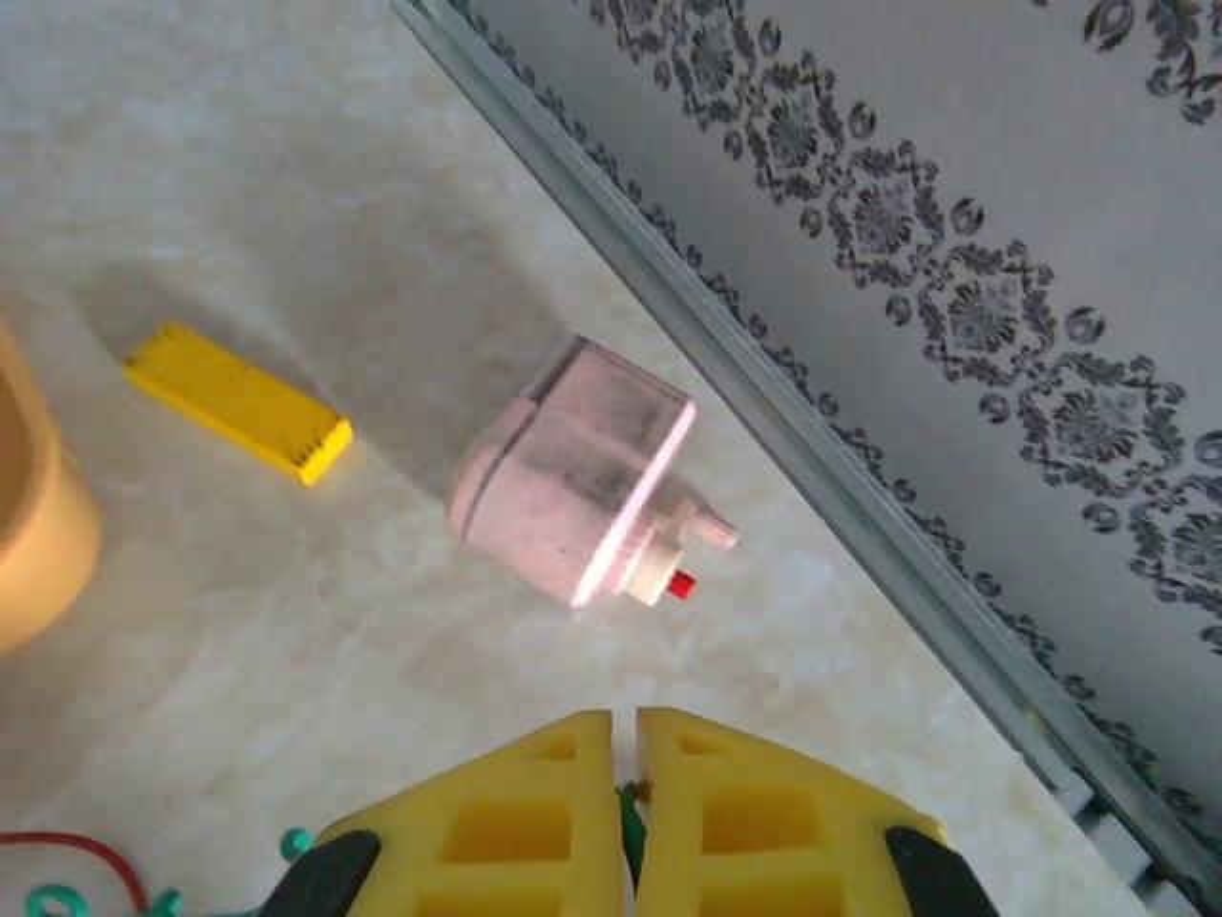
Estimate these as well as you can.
The yellow block near (180, 367): how wide?
around 3.2 cm
Along its longest axis, how long is the yellow block near (180, 367)?
around 9.3 cm
Checking: how far is the yellow block near (180, 367) from my camera right now?
around 30.4 cm
